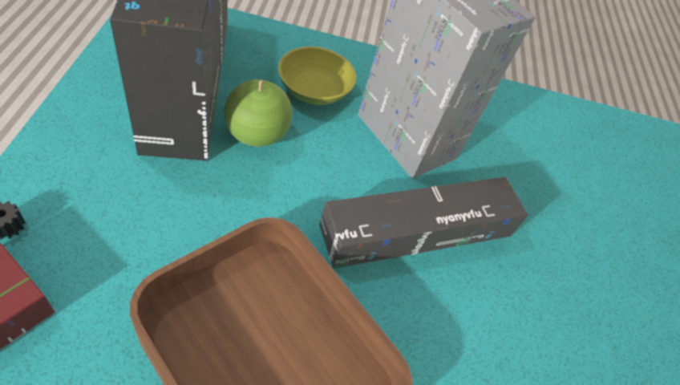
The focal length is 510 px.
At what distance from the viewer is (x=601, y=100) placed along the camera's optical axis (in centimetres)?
184.4

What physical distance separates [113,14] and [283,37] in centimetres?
27.1

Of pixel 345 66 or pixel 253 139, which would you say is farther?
pixel 345 66

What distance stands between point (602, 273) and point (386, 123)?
246mm

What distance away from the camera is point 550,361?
1.348ft

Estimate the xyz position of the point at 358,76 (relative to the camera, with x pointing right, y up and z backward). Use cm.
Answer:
(2.1, 13.2, -57.9)

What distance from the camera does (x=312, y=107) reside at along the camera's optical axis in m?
0.535

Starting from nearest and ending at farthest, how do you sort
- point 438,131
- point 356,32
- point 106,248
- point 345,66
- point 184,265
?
1. point 184,265
2. point 106,248
3. point 438,131
4. point 345,66
5. point 356,32

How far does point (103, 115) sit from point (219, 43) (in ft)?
0.424

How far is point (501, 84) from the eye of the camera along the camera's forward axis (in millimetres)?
619

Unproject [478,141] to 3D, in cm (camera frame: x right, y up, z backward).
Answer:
(15.0, 5.5, -55.1)

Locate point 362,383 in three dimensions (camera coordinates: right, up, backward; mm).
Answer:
(17, -139, -370)

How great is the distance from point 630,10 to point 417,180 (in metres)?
2.328

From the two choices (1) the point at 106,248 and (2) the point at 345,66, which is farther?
(2) the point at 345,66

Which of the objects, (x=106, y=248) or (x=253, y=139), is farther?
(x=253, y=139)

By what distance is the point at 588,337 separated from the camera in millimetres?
431

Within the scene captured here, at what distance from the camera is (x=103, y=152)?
1.486 feet

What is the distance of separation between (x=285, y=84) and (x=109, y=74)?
0.177 meters

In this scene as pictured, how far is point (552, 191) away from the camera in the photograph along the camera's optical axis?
0.526 m

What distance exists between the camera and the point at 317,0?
1.896m

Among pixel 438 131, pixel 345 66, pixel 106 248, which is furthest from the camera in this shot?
pixel 345 66

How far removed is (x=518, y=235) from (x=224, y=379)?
0.968 ft

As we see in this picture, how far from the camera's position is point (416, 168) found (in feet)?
1.602
